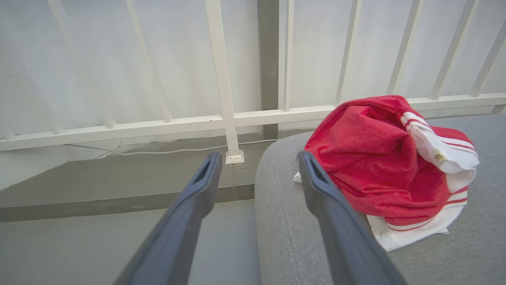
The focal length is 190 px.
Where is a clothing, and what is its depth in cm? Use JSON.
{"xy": [399, 163], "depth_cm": 18.8}
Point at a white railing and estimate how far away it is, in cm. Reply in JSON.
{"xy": [232, 120], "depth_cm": 67.0}
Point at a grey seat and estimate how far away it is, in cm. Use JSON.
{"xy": [459, 257], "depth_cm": 17.4}
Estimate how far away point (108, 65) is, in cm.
77.7
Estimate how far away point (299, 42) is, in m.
0.795
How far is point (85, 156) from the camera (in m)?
0.859
